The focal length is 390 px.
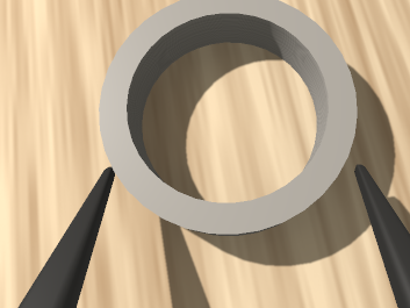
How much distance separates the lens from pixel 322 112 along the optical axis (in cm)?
15.2

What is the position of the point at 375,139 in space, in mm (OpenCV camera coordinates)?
(72, -6, 160)

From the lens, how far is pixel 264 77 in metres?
0.17

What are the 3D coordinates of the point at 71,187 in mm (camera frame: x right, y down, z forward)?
(-55, 13, 168)

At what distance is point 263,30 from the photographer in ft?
0.52

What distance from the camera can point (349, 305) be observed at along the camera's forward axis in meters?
0.15

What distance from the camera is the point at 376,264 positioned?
15.0cm

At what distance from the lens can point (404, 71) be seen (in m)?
0.17

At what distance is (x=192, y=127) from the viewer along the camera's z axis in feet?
0.55

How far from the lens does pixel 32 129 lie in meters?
0.17

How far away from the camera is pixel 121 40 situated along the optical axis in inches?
7.15
